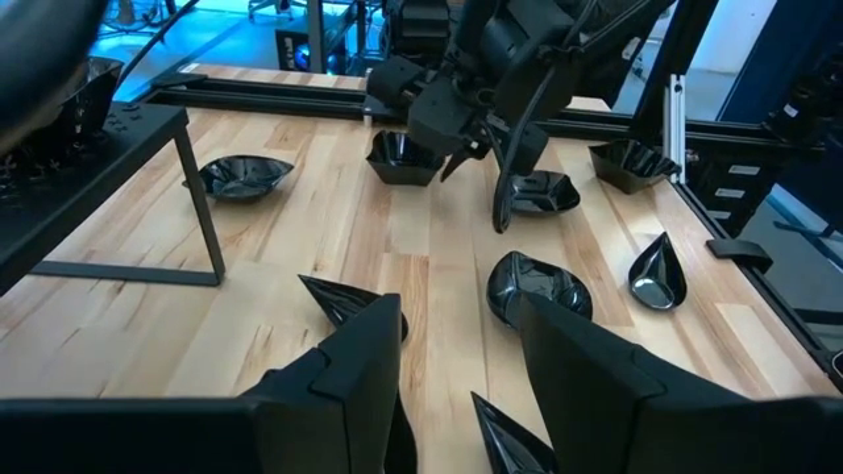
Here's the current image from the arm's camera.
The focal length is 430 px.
<question>Is the squarish black dish near (241, 177) leftwards compared to the claw? Yes or no?</question>
<answer>yes</answer>
<question>how far ahead of the gripper tips is the squarish black dish near (241, 177) along its axis
Use centimeters. Round it. Tell me briefly.</question>
<answer>The squarish black dish near (241, 177) is 36 centimeters ahead.</answer>
